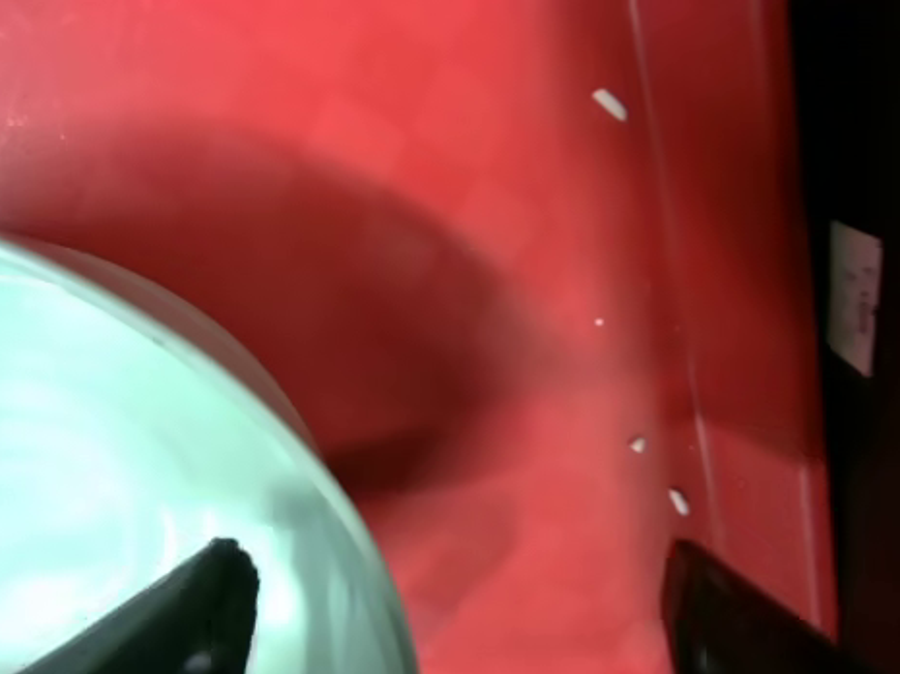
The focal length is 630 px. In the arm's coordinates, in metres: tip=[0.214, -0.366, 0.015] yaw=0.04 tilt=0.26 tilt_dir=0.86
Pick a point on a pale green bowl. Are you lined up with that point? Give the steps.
Pale green bowl: at (53, 446)
Where the gripper would land: (435, 504)
Gap right in the image ≈ -0.061 m
Gap up in the image ≈ 0.016 m
Image right, in the arm's axes = (cos(yaw), sin(yaw)) = (cos(0.04), sin(0.04)) = (0.999, 0.040)
Image up, in the arm's axes = (-sin(yaw), cos(yaw)) = (-0.040, 0.999)
Move = gap right × image right + gap up × image up = -0.061 × (0.999, 0.040) + 0.016 × (-0.040, 0.999) = (-0.062, 0.014) m
Goal = tip + move = (0.214, -0.366) + (-0.062, 0.014) = (0.152, -0.352) m
Length of the move = √((-0.062)² + 0.014²) = 0.064 m
Lined up (within 0.02 m)? 0.064 ≥ 0.02, so no
